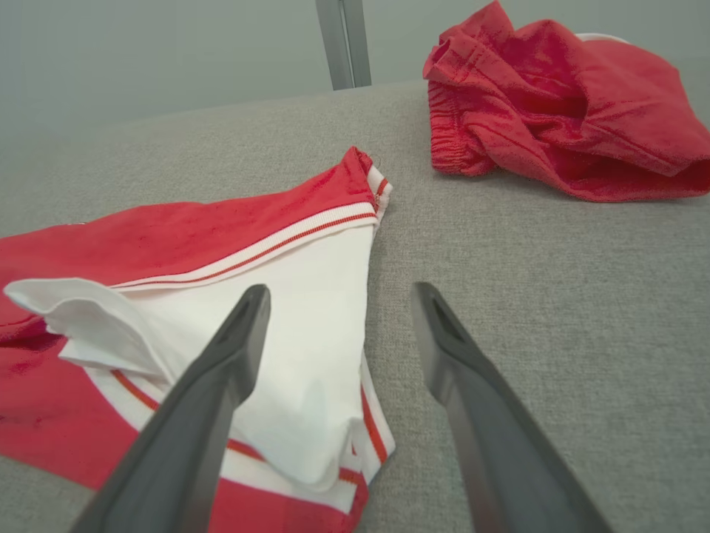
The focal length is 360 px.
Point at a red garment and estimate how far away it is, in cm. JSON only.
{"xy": [559, 108], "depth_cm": 19.1}
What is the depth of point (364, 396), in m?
0.138
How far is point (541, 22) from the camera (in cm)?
18.5
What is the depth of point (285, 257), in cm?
19.0
